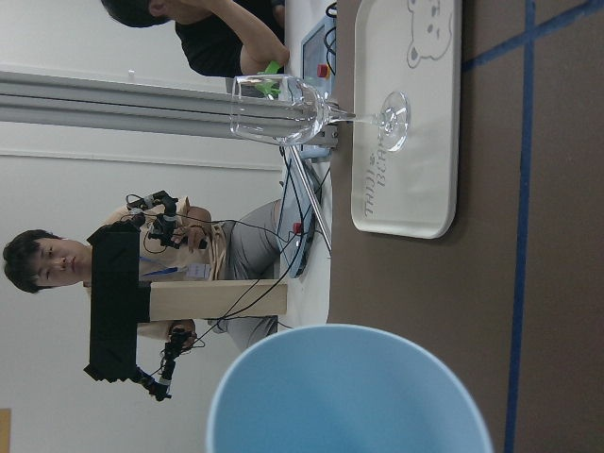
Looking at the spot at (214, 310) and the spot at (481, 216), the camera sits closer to the spot at (481, 216).
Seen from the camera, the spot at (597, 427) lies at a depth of 28.6 cm.
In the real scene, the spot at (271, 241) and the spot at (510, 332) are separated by 120.1 cm, point to point.
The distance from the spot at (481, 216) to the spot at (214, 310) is 100.5 cm.
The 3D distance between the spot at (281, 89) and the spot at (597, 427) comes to 39.3 cm.
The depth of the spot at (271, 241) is 152.8 cm.
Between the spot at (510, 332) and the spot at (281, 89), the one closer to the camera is the spot at (510, 332).
